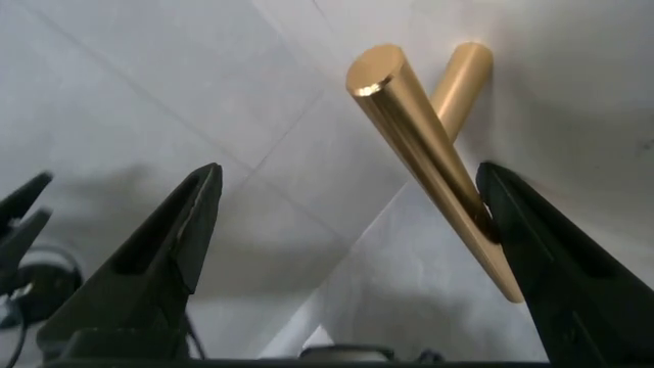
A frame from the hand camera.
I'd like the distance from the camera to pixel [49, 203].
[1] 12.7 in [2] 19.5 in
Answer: 2
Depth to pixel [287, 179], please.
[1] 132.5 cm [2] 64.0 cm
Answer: 2
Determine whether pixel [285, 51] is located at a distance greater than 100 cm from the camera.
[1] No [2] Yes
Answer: 1
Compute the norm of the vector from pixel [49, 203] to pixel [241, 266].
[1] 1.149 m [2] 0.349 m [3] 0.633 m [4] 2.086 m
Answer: 2
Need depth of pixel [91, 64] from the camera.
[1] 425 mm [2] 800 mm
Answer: 1
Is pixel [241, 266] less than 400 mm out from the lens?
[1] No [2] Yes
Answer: 1
